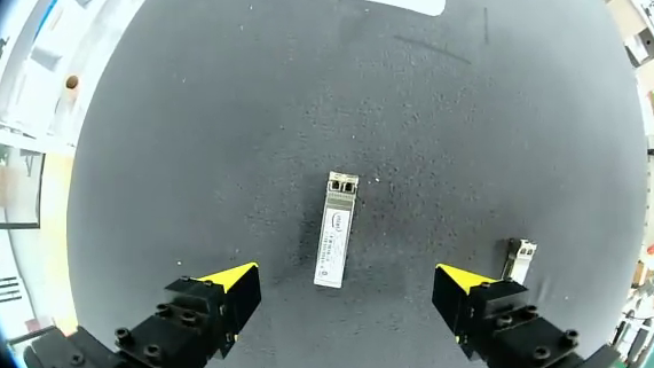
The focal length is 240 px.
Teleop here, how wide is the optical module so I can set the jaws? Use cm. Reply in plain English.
Probably around 1.4 cm.
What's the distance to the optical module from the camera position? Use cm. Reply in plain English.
About 11.4 cm from the camera.
